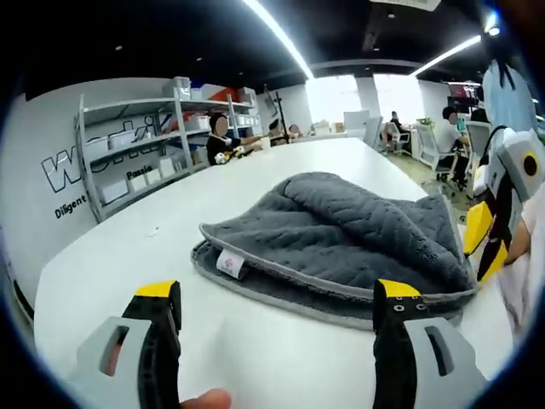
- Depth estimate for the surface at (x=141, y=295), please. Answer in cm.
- I'd say 7.2 centimeters.
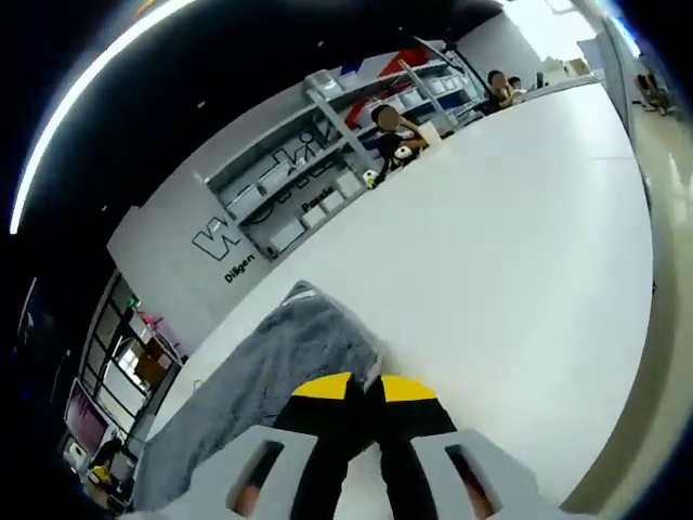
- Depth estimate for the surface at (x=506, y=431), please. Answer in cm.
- I'd say 6.1 centimeters.
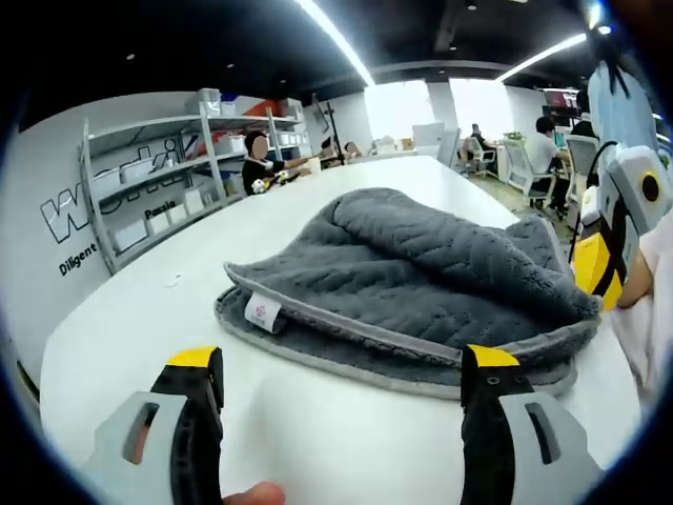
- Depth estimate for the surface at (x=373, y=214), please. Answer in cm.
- I'd say 24.9 centimeters.
